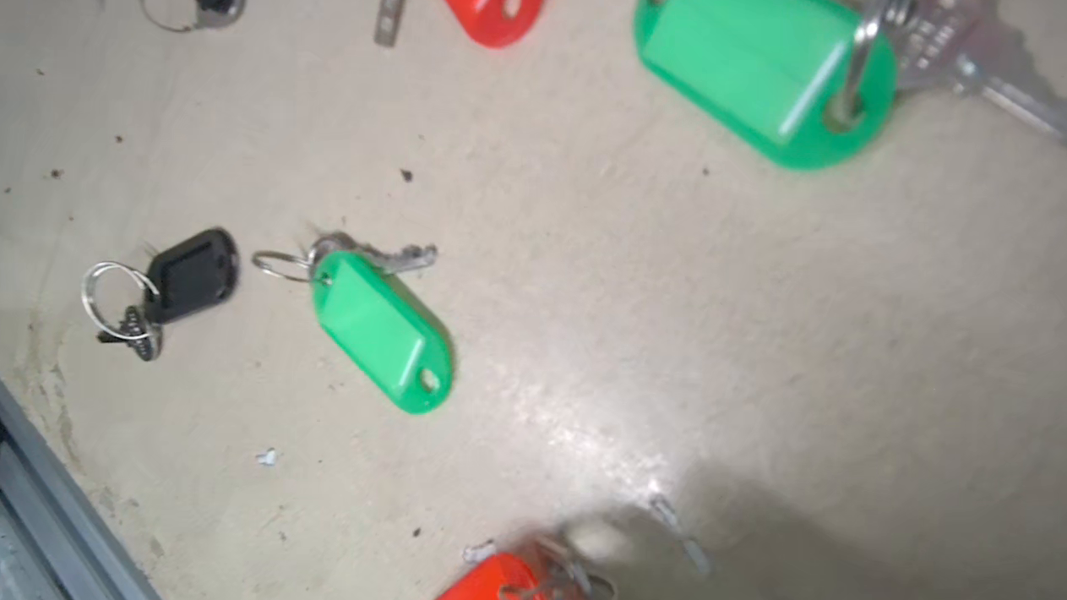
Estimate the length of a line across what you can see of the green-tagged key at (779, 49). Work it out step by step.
True span ≈ 3.9 cm
Opposite edges: (644, 62), (886, 40)
Span in the image = √((886 - 644)² + (62 - 40)²) = 243 px
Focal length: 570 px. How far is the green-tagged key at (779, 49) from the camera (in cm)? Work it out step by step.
Distance = focal length · true span / span in the image = 570 · 3.9 / 243 = 9.1 cm
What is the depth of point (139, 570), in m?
0.217
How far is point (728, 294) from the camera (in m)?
0.103
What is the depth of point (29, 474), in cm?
26.0
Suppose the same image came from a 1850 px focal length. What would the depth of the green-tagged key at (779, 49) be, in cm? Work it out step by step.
Distance = focal length · true span / span in the image = 1850 · 3.9 / 243 = 29.7 cm
